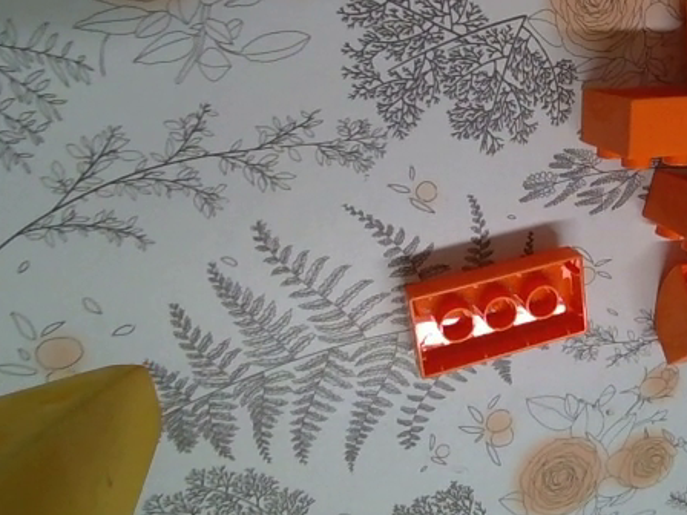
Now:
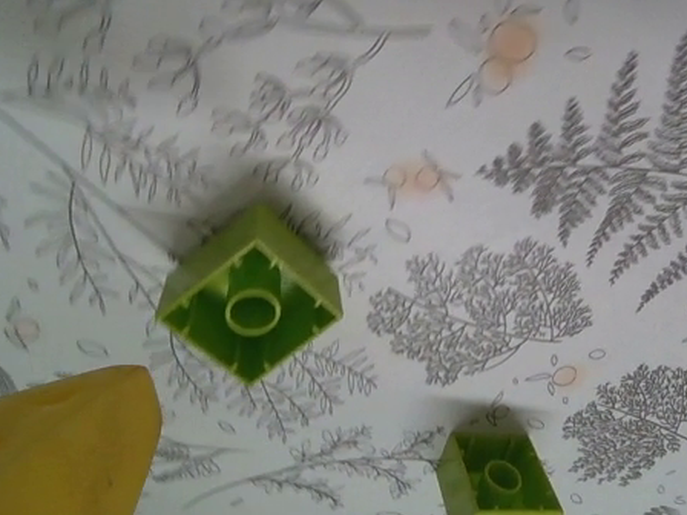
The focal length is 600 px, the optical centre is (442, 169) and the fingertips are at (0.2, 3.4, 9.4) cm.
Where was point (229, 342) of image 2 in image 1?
out of view
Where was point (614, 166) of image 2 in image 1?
[227, 385]
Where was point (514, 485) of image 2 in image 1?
out of view
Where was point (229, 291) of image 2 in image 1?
out of view
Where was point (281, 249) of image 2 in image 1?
out of view
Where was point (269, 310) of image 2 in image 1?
out of view
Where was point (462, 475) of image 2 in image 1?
out of view
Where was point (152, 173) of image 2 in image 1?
out of view
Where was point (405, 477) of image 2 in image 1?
out of view
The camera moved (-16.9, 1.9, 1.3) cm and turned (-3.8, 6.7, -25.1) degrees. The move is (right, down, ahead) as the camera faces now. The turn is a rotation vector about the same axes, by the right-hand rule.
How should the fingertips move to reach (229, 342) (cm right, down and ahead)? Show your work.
In image 1: out of view, so can't triangulate
Depth ≈ 15.2 cm
Right of the camera = (x - centre x) * depth / focal length = (229 - 442) * 15.2 / 600 = -5.4 cm
Down from the camera = (y - centre y) * depth / focal length = (342 - 169) * 15.2 / 600 = 4.4 cm
From the fingertips = (right, down, depth) - fingertips = (-5.4, 4.4, 15.2) - (0.2, 3.4, 9.4) = (-5.6, 1.0, 5.8) cm
Between the fingers? no
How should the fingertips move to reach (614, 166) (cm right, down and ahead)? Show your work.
In image 1: (227, 385)
Lens distortion: small
Without the rotation = (227, 385) rotated by (3.8, -6.7, 25.1) degrees = (83, 223)
Parallax in x = 83 - 614 = -531 px
Pixels from centre = 83 - 442 = -359 px
Depth = (focal length * move right - pixels from centre * move ahead) / parallax = (600 * (-16.9) - (-359) * 1.3) / (-531) = (-10140 - (-466.7)) / (-531) = -9673.3 / (-531) = 18.2 cm
Right of the camera = (x - centre x) * depth / focal length = (614 - 442) * 18.2 / 600 = 5.2 cm
Down from the camera = (y - centre y) * depth / focal length = (166 - 169) * 18.2 / 600 = -0.1 cm
From the fingertips = (right, down, depth) - fingertips = (5.2, -0.1, 18.2) - (0.2, 3.4, 9.4) = (5.0, -3.5, 8.8) cm
Between the fingers? no
